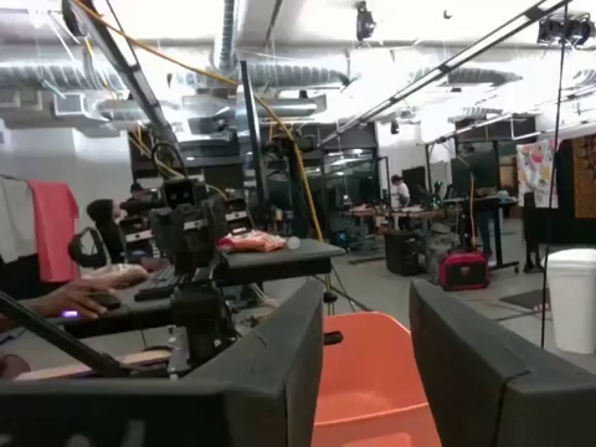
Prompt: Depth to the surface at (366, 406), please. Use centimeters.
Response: 55.1

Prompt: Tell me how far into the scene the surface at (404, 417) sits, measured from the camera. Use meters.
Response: 0.336

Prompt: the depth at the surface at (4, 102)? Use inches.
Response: 168.9

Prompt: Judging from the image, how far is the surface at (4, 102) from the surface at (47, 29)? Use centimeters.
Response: 103.2

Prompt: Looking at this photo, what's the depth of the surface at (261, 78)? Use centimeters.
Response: 449.8

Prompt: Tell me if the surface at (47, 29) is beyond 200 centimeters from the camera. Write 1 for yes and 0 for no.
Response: 1

